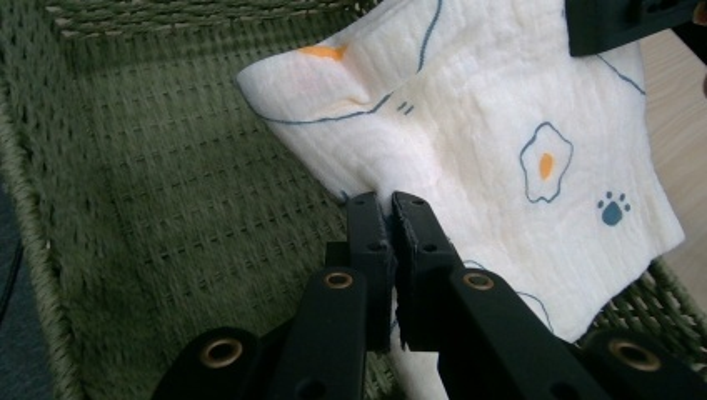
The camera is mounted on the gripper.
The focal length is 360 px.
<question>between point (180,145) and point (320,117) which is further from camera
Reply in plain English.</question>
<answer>In this photo, of point (180,145) and point (320,117), the more distant one is point (180,145).</answer>
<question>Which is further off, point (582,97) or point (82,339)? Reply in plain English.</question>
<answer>Of point (582,97) and point (82,339), the one farther from the camera is point (582,97).</answer>
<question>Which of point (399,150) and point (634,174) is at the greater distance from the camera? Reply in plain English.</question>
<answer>Comparing point (399,150) with point (634,174), the object at greater depth is point (634,174).</answer>
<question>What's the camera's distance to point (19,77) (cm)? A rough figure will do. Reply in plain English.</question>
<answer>The photo places point (19,77) at a depth of 16 centimetres.</answer>
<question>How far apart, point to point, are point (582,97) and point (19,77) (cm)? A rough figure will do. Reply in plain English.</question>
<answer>Going straight from point (582,97) to point (19,77) covers 25 centimetres.</answer>
